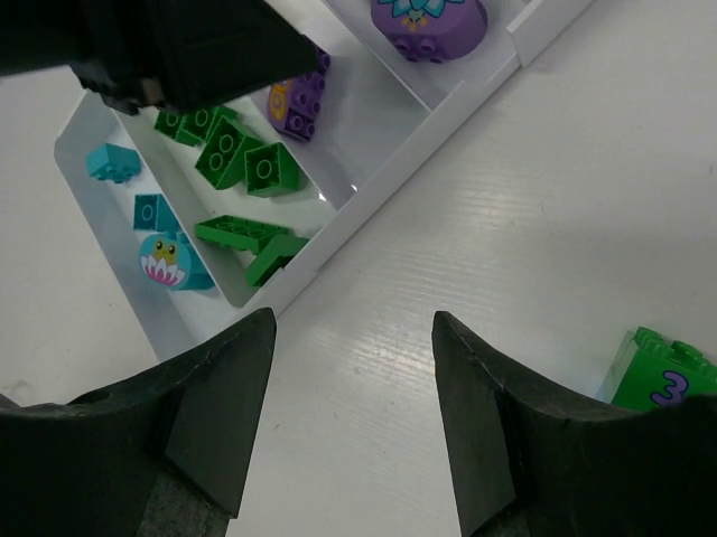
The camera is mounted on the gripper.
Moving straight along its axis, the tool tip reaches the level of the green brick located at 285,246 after 10.8 cm.
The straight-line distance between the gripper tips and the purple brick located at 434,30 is 18.0 cm.
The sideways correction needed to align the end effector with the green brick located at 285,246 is 4.8 cm to the left.
